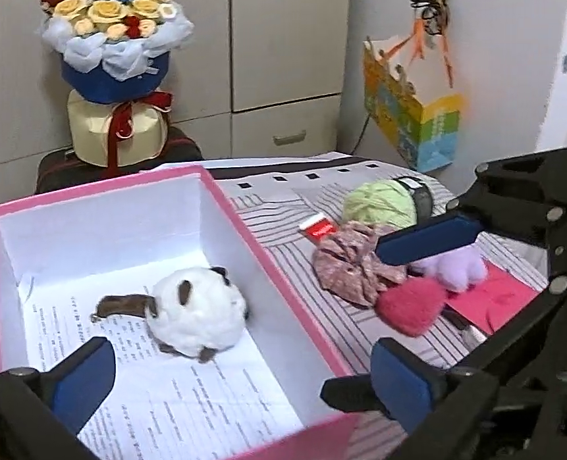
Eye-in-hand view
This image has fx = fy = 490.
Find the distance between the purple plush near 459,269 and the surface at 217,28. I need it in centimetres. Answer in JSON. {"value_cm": 88.2}
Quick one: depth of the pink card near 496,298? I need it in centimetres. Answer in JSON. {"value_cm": 47.1}
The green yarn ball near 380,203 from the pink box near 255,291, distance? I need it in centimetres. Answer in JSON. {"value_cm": 19.4}
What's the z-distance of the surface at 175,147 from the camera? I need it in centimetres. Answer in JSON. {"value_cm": 103.1}
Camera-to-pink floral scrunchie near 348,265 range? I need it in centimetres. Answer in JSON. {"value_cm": 49.2}
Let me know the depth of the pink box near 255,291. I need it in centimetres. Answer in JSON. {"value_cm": 40.1}
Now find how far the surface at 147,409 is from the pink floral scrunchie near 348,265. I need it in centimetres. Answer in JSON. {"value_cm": 23.9}
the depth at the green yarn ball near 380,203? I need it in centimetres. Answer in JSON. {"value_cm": 52.3}
